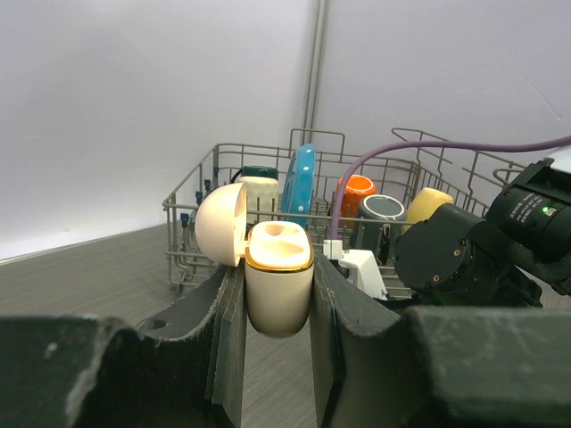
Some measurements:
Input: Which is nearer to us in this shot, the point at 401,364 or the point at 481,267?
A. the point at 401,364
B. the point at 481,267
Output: A
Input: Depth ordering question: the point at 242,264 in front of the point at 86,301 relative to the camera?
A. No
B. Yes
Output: B
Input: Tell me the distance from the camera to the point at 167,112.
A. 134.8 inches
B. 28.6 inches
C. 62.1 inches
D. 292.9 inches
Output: B
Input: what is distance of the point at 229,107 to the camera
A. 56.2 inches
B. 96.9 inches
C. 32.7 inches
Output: C
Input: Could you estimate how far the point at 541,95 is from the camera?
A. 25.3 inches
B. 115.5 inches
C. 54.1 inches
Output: A
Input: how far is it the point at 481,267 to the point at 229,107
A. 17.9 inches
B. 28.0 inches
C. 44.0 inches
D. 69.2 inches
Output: B
